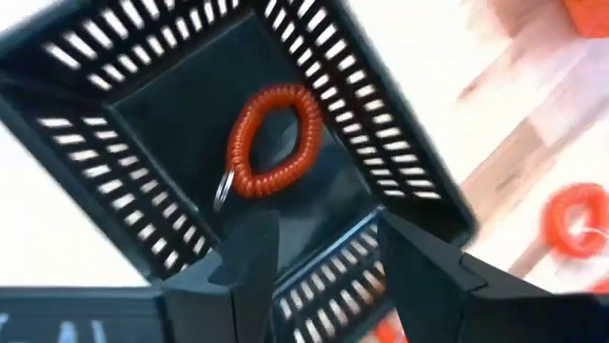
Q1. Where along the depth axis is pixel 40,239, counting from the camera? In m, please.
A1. 0.142 m

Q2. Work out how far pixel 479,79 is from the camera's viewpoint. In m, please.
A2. 0.191 m

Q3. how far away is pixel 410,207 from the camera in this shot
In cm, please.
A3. 15.8 cm

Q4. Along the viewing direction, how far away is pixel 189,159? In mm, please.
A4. 153 mm

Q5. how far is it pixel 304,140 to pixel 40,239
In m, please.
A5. 0.133 m

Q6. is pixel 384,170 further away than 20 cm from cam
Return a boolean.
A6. False

